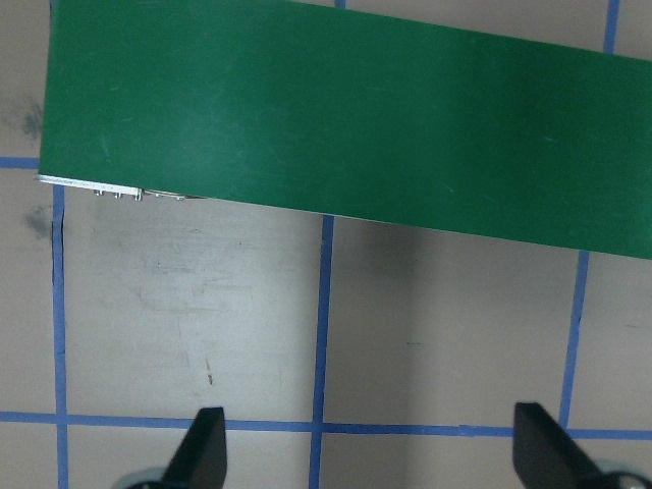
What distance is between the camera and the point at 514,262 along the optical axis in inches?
17.52

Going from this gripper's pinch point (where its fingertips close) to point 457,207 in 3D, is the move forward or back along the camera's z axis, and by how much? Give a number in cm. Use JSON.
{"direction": "forward", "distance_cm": 20.5}

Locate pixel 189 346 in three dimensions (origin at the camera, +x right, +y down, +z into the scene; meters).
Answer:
(-0.131, 0.097, 0.441)

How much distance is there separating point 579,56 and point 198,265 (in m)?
0.361

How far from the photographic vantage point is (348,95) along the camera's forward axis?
35.5 cm

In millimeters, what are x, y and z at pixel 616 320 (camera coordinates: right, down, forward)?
(278, 75, 456)

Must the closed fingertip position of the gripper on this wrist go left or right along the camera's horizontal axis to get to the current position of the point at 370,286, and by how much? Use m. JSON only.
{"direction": "right", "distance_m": 0.025}

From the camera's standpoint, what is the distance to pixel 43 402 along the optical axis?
0.441 metres

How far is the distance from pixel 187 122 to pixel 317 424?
29.9 centimetres

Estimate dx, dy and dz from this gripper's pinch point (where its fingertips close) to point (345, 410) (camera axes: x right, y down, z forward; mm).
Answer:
(3, 102, 294)

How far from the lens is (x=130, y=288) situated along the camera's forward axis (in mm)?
432

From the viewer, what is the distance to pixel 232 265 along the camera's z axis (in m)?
0.433

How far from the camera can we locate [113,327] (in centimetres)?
43.6

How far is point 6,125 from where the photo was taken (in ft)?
1.350

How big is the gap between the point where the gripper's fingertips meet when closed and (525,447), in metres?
0.051

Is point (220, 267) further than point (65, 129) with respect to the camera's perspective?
Yes

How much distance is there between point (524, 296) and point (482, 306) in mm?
41

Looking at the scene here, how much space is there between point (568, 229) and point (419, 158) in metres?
0.133

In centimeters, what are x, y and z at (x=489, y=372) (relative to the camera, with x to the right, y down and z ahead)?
(15.4, 12.5, 45.7)

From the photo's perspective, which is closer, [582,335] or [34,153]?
[34,153]

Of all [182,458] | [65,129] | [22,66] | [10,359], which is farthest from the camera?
[10,359]

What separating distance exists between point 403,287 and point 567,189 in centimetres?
16.2

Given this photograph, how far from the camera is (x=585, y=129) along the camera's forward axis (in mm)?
369

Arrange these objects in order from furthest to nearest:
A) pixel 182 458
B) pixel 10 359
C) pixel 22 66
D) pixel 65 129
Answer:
pixel 10 359
pixel 22 66
pixel 65 129
pixel 182 458

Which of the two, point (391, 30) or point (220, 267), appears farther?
point (220, 267)

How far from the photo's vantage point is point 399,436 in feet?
1.510

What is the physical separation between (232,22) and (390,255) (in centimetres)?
23.4
